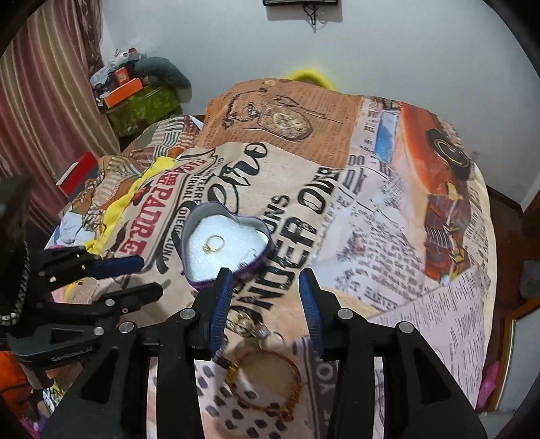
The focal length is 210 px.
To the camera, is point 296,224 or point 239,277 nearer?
point 239,277

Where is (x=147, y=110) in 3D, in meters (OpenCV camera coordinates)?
(-0.832, -0.814, 1.178)

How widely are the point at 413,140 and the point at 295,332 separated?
1.713 feet

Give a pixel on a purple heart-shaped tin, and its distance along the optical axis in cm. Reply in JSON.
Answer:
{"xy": [192, 222], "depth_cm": 23.9}

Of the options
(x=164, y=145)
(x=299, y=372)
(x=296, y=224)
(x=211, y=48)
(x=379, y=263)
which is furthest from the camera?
(x=211, y=48)

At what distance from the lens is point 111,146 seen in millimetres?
1327

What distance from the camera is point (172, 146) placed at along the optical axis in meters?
0.818

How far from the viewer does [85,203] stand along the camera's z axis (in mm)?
624

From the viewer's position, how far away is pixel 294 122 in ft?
1.457

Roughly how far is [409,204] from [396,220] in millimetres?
58

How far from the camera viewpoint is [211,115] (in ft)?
1.656

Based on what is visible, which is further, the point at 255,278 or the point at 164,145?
the point at 164,145

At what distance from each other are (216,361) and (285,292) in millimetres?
94

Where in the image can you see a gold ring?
(213,243)

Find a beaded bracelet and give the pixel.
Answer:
(270, 385)

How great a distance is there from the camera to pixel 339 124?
47.5cm

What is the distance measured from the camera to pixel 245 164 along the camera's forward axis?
0.332 m

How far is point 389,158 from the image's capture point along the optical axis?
1.339ft

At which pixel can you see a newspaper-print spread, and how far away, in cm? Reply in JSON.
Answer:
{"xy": [337, 188], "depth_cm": 27.7}

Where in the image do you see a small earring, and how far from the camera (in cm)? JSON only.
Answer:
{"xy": [251, 252], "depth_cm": 22.1}

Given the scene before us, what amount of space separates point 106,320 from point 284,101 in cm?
58.5

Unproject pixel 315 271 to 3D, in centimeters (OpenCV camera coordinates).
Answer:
(5.5, 5.0, 21.0)
